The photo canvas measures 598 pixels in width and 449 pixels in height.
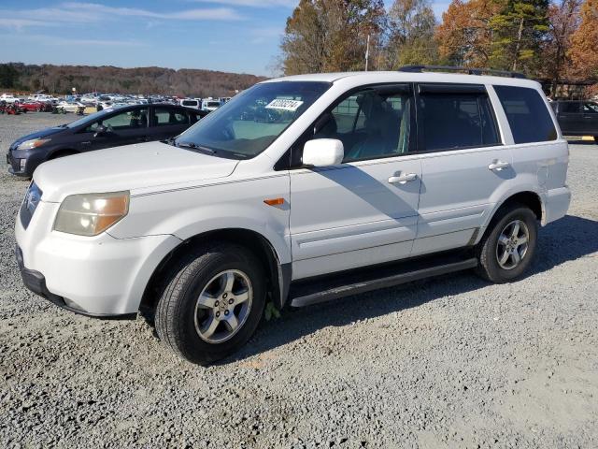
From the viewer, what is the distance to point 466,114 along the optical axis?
4.80m

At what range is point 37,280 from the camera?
3.26 metres

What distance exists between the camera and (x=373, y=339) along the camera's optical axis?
401cm

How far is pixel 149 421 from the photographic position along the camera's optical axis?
2953mm

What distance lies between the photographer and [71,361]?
353 centimetres

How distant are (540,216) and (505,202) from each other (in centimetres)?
57

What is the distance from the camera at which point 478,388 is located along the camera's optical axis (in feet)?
11.1

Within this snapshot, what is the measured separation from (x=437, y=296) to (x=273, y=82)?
238 cm

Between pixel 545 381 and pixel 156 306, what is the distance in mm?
2533

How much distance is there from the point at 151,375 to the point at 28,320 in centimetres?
130

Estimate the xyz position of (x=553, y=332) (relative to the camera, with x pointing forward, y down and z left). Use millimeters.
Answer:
(4215, 836, -1971)

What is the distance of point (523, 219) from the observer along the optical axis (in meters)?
5.25

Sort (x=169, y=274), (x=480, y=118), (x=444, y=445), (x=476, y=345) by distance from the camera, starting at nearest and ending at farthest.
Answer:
(x=444, y=445)
(x=169, y=274)
(x=476, y=345)
(x=480, y=118)

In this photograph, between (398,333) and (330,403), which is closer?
(330,403)

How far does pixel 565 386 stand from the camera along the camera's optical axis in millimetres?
3459

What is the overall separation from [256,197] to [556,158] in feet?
11.1

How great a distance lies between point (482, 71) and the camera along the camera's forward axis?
524 cm

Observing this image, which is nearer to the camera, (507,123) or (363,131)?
(363,131)

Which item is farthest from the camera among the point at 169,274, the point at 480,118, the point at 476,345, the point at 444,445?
the point at 480,118

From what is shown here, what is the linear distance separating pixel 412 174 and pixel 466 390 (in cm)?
167

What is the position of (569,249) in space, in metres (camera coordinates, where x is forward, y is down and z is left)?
(6.51, 0.30, -3.23)

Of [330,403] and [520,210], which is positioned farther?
[520,210]

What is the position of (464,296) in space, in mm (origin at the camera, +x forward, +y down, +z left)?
(4910, 645, -1496)
